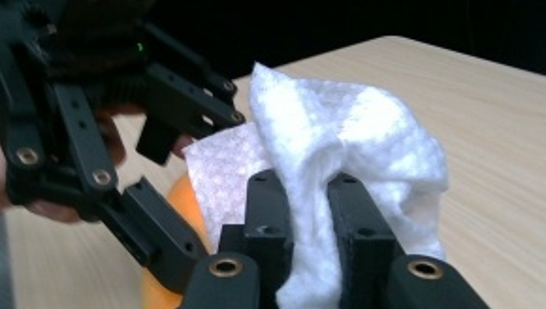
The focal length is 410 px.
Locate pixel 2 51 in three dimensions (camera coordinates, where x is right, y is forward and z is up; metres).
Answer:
(-0.097, 0.143, 0.037)

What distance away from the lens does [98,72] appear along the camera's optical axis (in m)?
0.168

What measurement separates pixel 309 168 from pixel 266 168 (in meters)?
0.020

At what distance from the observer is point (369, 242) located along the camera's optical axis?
72 millimetres

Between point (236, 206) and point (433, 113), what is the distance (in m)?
0.394

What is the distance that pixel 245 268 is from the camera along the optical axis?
2.63 inches

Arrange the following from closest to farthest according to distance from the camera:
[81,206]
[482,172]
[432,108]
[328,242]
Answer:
1. [328,242]
2. [81,206]
3. [482,172]
4. [432,108]

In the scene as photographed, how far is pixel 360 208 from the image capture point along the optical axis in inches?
3.28

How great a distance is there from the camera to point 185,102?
18.4 centimetres

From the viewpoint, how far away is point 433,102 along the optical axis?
1.552 feet

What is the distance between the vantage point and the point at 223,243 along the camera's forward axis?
0.275ft

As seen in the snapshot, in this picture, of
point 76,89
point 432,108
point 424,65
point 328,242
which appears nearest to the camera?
point 328,242

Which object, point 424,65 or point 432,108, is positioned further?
point 424,65

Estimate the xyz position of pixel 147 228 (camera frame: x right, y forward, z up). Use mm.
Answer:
(-42, 134, -25)

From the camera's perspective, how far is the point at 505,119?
1.417 ft

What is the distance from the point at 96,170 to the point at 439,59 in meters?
0.556

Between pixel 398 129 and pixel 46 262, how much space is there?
293mm

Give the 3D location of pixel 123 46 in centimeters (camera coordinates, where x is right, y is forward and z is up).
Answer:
(-6.7, 18.1, 4.8)

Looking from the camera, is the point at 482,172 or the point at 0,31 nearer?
the point at 0,31

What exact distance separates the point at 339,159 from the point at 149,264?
81 mm

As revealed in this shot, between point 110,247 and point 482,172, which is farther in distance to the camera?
point 482,172

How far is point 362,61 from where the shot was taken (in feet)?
1.963

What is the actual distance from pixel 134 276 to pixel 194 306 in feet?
0.806
